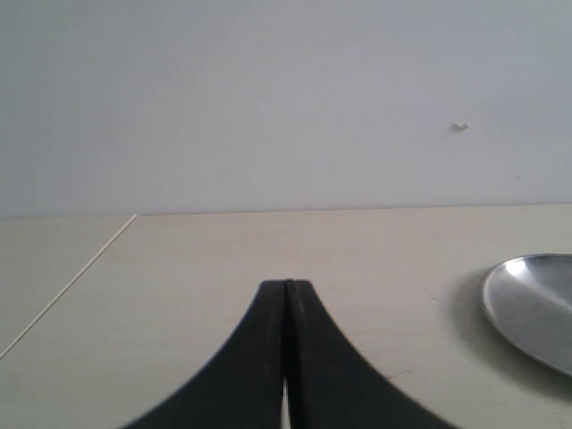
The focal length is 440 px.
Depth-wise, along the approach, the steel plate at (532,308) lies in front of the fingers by 27.3 cm.
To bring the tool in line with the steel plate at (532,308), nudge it right.
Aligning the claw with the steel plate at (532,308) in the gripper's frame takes 24.4 cm right and 18.9 cm down.
